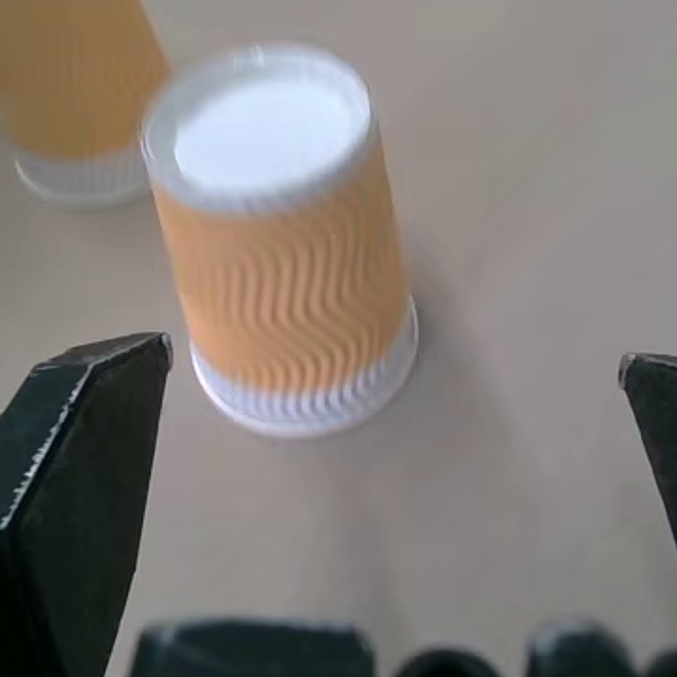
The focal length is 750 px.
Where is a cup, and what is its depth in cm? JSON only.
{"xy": [261, 144], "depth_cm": 16.7}
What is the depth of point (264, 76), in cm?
18.1
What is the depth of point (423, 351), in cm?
22.5
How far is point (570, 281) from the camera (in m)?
0.235
